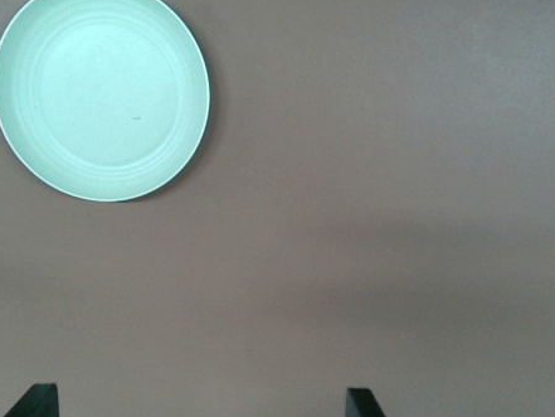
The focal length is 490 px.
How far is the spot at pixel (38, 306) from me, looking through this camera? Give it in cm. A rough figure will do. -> 57cm
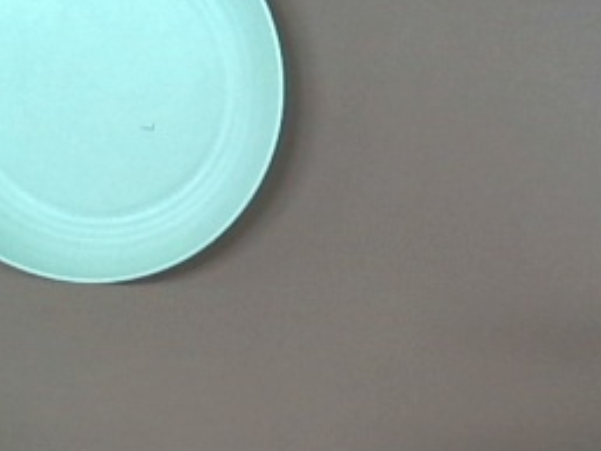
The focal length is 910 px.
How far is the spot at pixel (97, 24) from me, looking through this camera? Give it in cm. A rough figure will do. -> 54cm
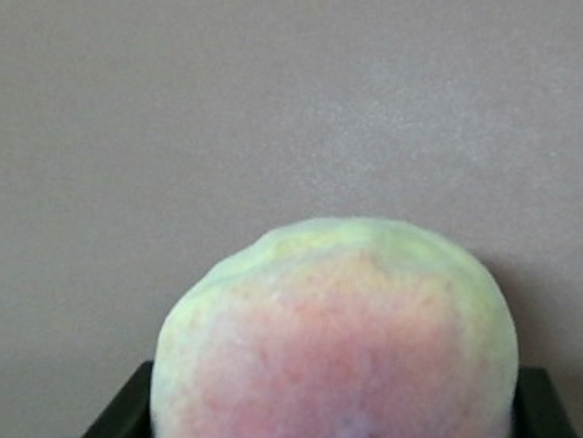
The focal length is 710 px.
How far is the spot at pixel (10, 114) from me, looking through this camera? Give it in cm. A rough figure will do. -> 25cm
